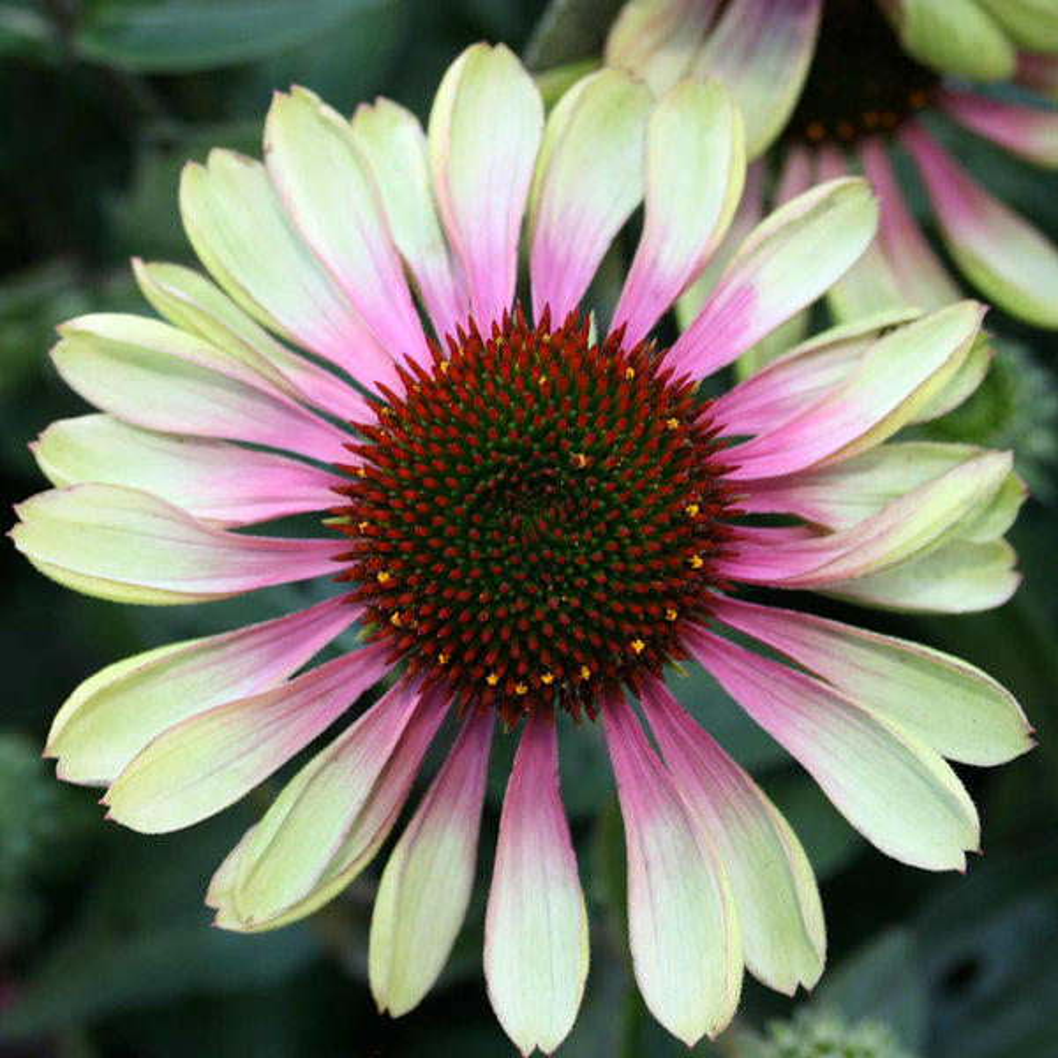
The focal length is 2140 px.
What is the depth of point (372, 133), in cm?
20.1
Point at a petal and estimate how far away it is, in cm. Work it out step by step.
Position in the image: (672, 894)
Endpoints: (616, 693), (711, 1035)
Size in pixels = sqrt((711 - 616)**2 + (1035 - 693)**2) = 355 px
Actual size ~ 3.0 cm
Distance = focal length * actual size / size in pixels = 2140 * 3.0 / 355 = 18.1 cm
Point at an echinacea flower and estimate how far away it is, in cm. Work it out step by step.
Position in the image: (522, 533)
Endpoints: (141, 265), (960, 850)
Size in pixels = sqrt((960 - 141)**2 + (850 - 265)**2) = 1006 px
Actual size ~ 9.0 cm
Distance = focal length * actual size / size in pixels = 2140 * 9.0 / 1006 = 19.1 cm
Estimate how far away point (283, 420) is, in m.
0.20
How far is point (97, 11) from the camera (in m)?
0.25
